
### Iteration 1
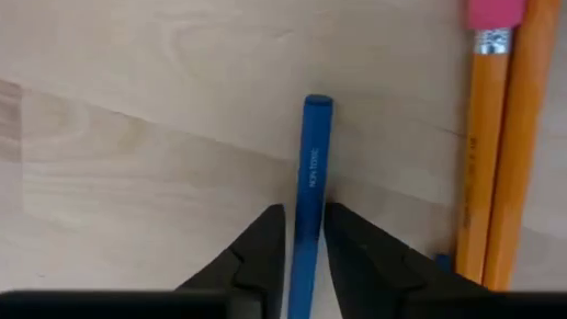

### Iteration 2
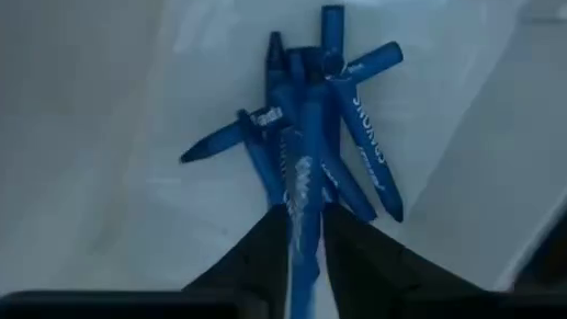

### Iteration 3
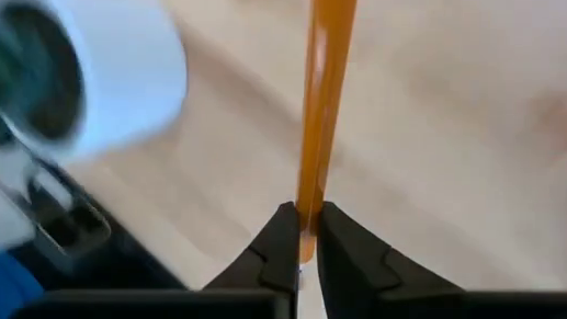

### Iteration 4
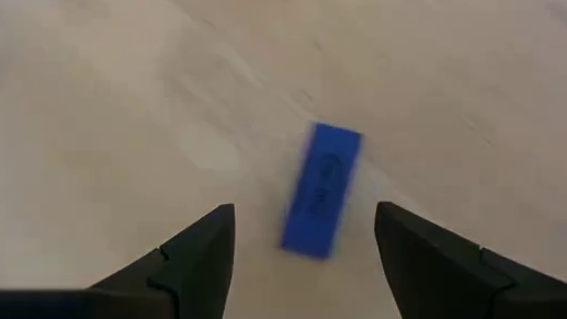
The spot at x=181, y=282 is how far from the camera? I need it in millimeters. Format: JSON {"value_mm": 60}
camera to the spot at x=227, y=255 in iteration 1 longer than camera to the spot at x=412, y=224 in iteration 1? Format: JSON {"value": false}
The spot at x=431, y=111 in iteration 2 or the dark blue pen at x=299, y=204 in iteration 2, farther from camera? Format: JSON {"value": "spot at x=431, y=111 in iteration 2"}
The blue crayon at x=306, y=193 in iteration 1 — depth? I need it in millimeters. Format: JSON {"value_mm": 97}
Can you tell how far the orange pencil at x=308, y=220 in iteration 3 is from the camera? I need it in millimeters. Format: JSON {"value_mm": 99}
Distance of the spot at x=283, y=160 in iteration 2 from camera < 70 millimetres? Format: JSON {"value": false}
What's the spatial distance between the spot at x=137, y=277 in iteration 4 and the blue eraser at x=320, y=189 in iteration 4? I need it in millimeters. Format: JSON {"value_mm": 91}
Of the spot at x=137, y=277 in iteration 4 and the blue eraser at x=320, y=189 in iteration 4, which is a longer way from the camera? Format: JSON {"value": "blue eraser at x=320, y=189 in iteration 4"}
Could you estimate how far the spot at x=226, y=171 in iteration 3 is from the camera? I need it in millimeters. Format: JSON {"value_mm": 242}
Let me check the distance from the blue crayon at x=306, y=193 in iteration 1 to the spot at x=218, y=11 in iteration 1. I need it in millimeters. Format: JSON {"value_mm": 52}
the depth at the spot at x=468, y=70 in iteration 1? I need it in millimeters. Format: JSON {"value_mm": 87}
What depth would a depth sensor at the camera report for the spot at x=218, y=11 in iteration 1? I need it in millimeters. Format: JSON {"value_mm": 85}
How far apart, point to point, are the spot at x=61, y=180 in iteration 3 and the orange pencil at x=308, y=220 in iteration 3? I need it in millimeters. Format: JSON {"value_mm": 308}
